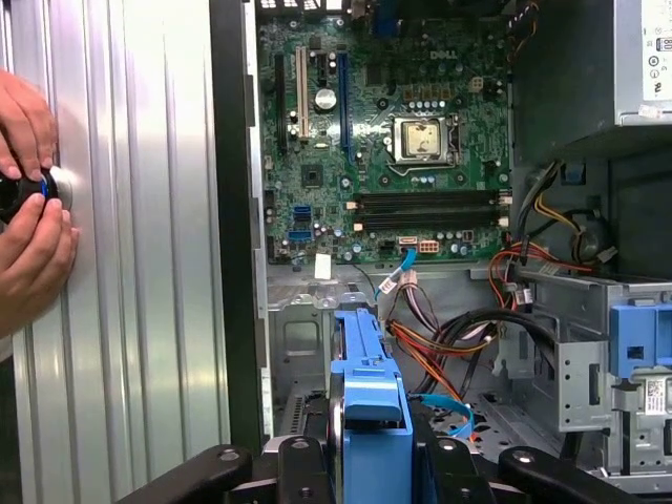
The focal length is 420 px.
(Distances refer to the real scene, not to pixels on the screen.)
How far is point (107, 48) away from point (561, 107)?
1.413ft

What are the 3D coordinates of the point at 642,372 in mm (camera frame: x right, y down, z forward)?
(204, 77, 274)

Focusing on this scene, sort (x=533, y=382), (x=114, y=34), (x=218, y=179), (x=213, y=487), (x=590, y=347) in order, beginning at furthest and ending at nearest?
(x=114, y=34)
(x=533, y=382)
(x=590, y=347)
(x=218, y=179)
(x=213, y=487)

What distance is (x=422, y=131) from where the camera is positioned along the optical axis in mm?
403

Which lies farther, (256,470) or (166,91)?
(166,91)

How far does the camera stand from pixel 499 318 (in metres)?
0.36

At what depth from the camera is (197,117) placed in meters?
0.42

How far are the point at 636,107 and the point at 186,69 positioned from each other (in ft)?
1.28

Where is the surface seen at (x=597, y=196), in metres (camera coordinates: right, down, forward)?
(0.269, -0.062, 0.422)

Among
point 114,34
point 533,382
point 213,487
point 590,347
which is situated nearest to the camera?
point 213,487

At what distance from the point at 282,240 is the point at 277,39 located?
195mm

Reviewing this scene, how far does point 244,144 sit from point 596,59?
24.9 cm

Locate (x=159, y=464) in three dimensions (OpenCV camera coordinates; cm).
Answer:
(-18.8, 22.0, 43.6)

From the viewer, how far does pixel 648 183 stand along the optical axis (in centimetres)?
37.0

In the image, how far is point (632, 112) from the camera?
0.27 metres

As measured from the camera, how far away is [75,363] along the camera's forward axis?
1.407 feet

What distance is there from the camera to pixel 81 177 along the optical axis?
42.1 cm

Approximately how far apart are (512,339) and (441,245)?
109mm

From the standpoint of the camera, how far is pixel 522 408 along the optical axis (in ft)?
1.33

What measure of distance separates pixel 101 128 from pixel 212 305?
0.21 metres

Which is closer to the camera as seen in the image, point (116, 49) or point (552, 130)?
point (552, 130)

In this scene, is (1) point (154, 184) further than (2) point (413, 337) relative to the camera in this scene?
Yes

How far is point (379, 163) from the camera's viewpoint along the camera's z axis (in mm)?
408
